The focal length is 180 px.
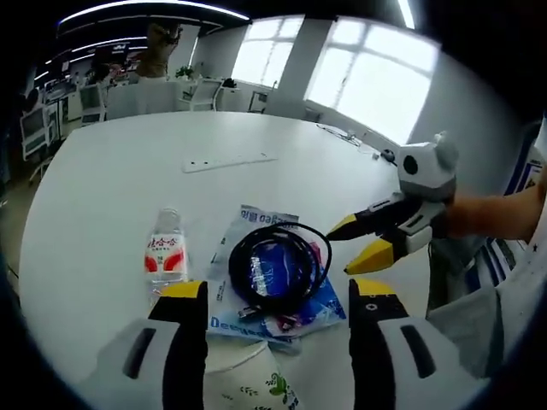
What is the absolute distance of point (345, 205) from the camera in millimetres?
456

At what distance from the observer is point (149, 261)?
0.14 metres

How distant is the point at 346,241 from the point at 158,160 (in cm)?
46.6

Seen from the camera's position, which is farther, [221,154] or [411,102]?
[411,102]

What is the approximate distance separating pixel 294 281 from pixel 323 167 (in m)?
0.50

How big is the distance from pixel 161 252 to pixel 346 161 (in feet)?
2.71

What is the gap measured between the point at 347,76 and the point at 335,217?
2685 mm

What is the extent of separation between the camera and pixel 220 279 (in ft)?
0.63

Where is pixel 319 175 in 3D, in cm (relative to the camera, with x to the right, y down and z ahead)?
(12.8, -8.8, 55.6)

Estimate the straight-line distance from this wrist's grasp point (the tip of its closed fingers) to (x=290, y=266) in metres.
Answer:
0.09

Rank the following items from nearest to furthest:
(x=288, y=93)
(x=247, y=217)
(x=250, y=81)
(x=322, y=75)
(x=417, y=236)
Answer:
(x=417, y=236) < (x=247, y=217) < (x=322, y=75) < (x=288, y=93) < (x=250, y=81)

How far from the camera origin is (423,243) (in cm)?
13.1

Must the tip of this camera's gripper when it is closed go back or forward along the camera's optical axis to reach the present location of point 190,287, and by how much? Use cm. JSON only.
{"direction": "back", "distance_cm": 3.5}

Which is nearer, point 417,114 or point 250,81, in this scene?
point 417,114

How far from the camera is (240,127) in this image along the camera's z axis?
72.4 centimetres

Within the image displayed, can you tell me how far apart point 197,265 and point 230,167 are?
27.7 cm

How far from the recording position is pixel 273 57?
9.059ft

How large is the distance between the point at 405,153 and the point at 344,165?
58.8 cm

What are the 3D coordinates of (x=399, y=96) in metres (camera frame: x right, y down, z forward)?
(1.598, -1.416, 1.657)

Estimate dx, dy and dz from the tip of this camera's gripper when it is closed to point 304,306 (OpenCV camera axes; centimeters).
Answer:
(3.1, 6.3, 5.0)

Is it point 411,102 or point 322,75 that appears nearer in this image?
point 411,102

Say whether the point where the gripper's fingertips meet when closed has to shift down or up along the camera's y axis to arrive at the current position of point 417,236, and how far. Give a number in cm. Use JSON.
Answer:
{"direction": "up", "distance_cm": 1.9}

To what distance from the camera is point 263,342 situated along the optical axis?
0.422 feet

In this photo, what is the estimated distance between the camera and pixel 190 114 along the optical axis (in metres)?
0.72

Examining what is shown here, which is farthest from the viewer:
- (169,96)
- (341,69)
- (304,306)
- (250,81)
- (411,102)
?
(250,81)

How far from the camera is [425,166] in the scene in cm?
14.8

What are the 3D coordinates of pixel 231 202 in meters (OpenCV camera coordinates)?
(-0.088, -0.001, 0.325)
